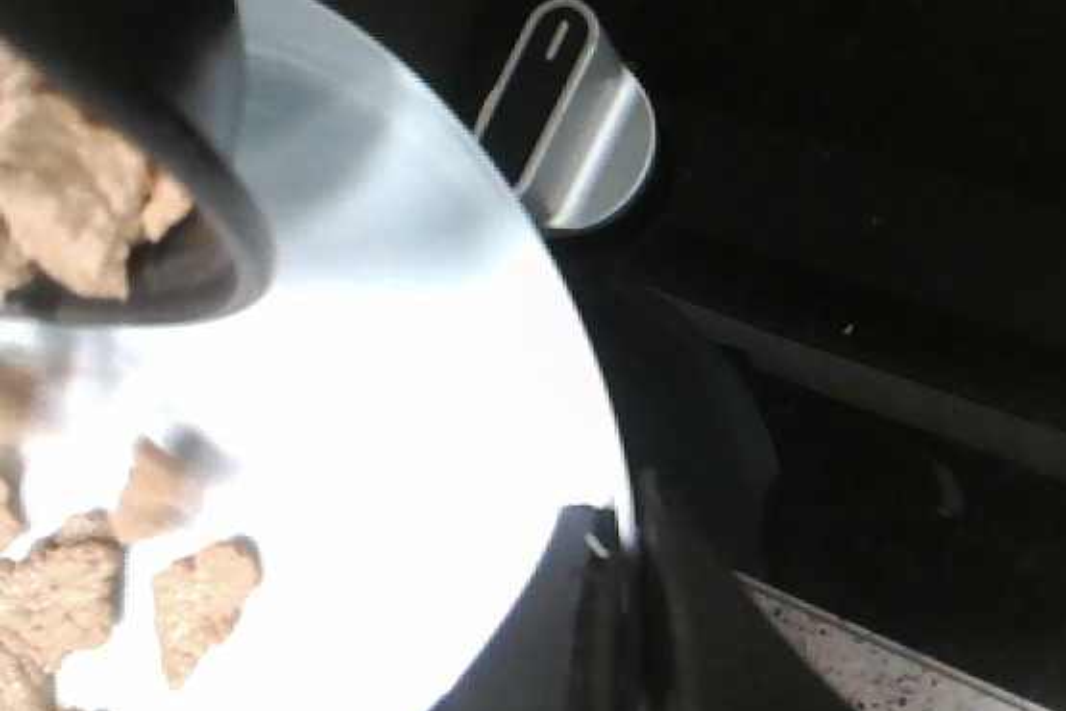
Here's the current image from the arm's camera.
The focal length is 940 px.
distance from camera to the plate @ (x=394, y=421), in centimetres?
about 15.0 cm
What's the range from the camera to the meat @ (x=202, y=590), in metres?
about 0.164 m
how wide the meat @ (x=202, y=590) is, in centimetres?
about 2.3 cm
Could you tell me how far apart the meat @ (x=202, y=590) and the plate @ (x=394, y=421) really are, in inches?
about 1.9 in
